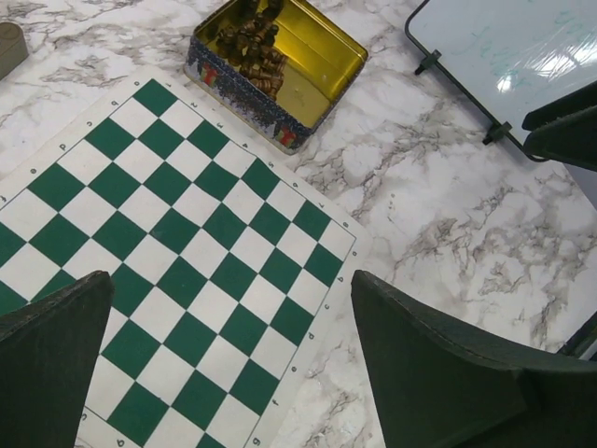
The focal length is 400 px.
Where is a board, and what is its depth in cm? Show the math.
Location: (151, 198)
Edges: (10, 175), (297, 387)
Apparent size = √((297 - 10)² + (387 - 175)²) = 357 px
Physical size ≈ 33.1 cm
Distance = focal length × physical size / apparent size = 400 × 33.1 / 357 = 37.1 cm
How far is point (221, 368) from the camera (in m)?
0.367
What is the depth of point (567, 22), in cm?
54.6
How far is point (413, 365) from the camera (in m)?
0.095
